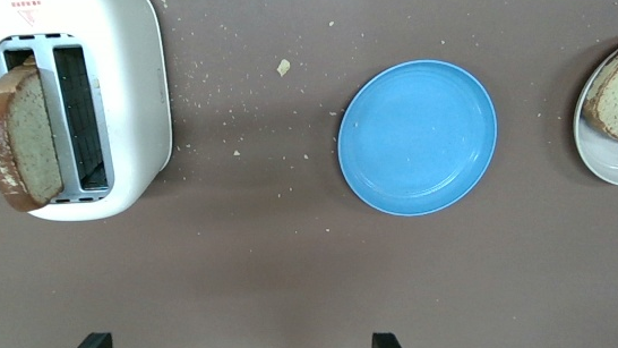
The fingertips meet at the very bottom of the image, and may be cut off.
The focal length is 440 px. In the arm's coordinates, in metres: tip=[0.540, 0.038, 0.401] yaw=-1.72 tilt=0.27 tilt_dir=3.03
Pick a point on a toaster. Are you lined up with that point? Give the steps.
Toaster: at (76, 81)
Where the gripper would land: (259, 111)
Offset right in the picture ≈ -0.164 m
Offset up in the picture ≈ 0.060 m
Picture right, in the arm's axes = (cos(yaw), sin(yaw)) = (cos(-1.72), sin(-1.72)) = (-0.149, -0.989)
Picture up, in the arm's axes = (-sin(yaw), cos(yaw)) = (0.989, -0.149)
Move = offset right × picture right + offset up × picture up = -0.164 × (-0.149, -0.989) + 0.060 × (0.989, -0.149) = (0.084, 0.153) m
Target = tip + move = (0.540, 0.038) + (0.084, 0.153) = (0.624, 0.191) m
Length of the move = √(0.084² + 0.153²) = 0.175 m
Lined up (within 0.02 m)? 0.175 ≥ 0.02, so no
